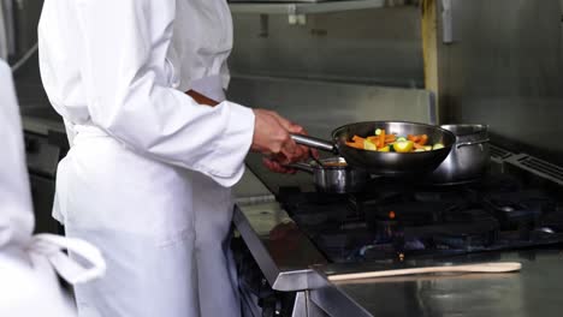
- Please estimate the real-world length of the kitchen equipment at pixel 434,269, taking its longest visible dimension. (in m)
= 0.39
- In terms of depth, which comes first from the camera: the apron string or the frying pan?
= apron string
- How far back from the lens is the kitchen equipment at pixel 434,269 (m)?
= 2.53
- Estimate the camera's range to the stainless steel pot at pixel 335,175. (in m)
= 3.05
